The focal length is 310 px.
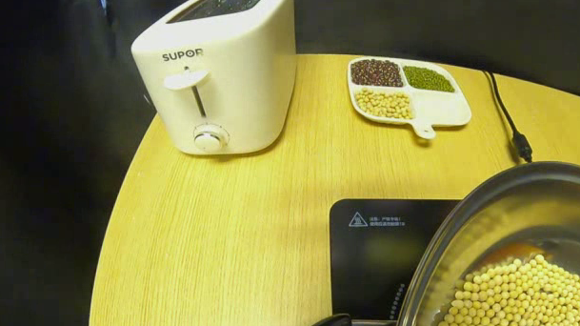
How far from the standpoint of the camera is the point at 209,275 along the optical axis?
0.244 m

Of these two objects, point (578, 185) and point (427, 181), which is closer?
point (578, 185)

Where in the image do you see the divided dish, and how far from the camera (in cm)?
[410, 93], 36.9 cm

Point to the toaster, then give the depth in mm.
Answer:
[220,68], 243 mm

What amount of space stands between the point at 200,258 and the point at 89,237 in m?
0.317

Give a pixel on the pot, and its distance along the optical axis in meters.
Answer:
(549, 292), 0.139 meters

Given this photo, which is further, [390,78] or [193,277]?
[390,78]

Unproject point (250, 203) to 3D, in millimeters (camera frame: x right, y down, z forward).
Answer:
(-38, 43, 290)

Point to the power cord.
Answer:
(506, 115)

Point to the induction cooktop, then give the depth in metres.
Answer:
[372, 254], 0.193 metres

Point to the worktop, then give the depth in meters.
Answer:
[196, 254], 0.259 meters

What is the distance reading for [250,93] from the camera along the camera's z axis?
0.272 meters

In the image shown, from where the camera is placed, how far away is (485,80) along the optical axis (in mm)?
415

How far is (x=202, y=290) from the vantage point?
23.4 cm

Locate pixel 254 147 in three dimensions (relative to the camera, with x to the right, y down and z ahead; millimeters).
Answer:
(-37, -20, 322)

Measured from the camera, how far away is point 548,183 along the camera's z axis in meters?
0.134

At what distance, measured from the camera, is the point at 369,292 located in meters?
0.175

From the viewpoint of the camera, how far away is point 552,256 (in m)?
0.153

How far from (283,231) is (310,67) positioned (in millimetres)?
299

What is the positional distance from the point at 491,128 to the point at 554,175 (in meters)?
0.243

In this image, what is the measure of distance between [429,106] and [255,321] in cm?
33.6

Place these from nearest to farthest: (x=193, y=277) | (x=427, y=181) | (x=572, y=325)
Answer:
(x=572, y=325) → (x=193, y=277) → (x=427, y=181)

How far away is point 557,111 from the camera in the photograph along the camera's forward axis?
36.9cm
